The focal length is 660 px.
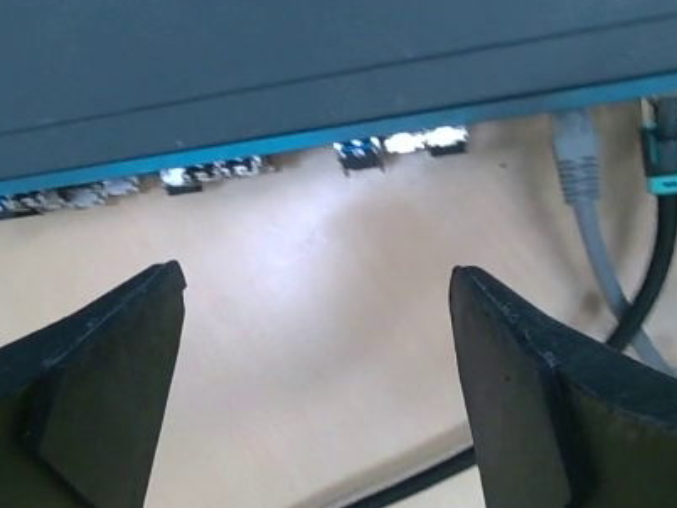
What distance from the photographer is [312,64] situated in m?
0.200

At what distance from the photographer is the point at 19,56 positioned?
21.9cm

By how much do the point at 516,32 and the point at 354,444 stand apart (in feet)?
0.523

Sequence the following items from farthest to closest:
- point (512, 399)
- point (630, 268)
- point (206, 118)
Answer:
point (630, 268), point (206, 118), point (512, 399)

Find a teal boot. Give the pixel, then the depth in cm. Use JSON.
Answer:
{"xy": [664, 152], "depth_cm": 19.4}

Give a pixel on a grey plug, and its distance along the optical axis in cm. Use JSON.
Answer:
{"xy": [575, 152], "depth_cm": 20.0}

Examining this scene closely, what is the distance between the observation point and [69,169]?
0.220 metres

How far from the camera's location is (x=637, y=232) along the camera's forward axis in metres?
0.227

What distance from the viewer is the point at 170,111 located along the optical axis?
0.210 m

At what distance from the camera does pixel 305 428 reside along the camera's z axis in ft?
0.849

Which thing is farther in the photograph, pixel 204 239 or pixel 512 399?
pixel 204 239

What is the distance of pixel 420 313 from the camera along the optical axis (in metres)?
0.245

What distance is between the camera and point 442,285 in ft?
0.794

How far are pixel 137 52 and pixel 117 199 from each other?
0.236ft

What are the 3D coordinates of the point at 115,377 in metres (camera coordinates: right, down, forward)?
(-0.037, 0.020, 0.110)

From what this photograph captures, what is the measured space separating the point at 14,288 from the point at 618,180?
242 mm

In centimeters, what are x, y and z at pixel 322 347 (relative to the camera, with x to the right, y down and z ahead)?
(-0.6, 3.5, 25.4)

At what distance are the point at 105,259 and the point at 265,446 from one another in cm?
9.8

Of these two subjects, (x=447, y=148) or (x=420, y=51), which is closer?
(x=420, y=51)
